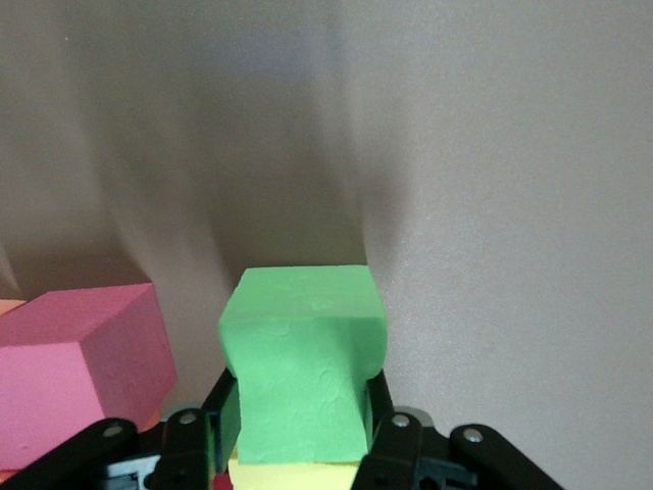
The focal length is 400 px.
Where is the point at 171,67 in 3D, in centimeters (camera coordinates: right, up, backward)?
(-6.9, 7.9, -17.1)

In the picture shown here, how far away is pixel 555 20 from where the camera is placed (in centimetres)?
15.8

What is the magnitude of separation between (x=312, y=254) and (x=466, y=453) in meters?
0.114

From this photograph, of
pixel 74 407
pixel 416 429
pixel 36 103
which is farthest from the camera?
pixel 36 103

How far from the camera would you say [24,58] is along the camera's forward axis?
0.570ft

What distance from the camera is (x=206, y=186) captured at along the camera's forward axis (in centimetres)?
18.6

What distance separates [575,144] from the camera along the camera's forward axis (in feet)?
0.563

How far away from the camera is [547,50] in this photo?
16.1 centimetres

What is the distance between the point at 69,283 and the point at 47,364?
67 mm

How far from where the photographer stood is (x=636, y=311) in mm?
193

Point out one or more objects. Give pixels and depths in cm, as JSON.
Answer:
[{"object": "red block", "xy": [82, 372], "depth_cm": 15.2}]

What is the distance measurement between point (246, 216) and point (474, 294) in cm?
11.8

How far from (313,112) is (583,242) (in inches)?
5.46

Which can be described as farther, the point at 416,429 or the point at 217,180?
the point at 217,180

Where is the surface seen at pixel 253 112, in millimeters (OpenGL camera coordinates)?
(-34, 60, -175)

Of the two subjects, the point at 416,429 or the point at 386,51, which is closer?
the point at 416,429

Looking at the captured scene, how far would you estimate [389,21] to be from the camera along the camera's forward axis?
0.161 m

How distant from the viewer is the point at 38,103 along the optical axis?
0.179 meters
